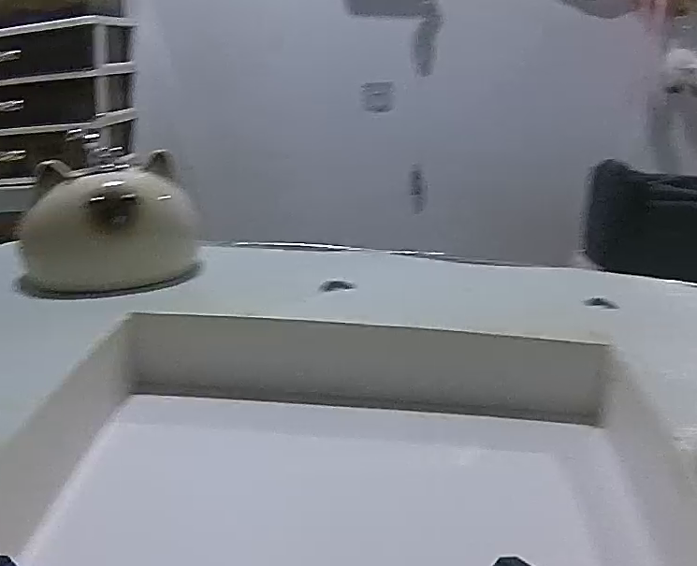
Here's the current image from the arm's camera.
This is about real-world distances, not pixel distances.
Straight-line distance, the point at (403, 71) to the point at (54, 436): 109.8 centimeters.
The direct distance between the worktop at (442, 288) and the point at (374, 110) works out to 73.1 centimeters.
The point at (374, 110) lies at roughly 131.5 centimeters from the camera.
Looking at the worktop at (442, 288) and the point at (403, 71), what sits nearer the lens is the worktop at (442, 288).
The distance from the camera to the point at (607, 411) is 42.3 centimeters.
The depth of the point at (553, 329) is 58.9 centimeters.
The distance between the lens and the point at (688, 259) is 87.3 centimeters.
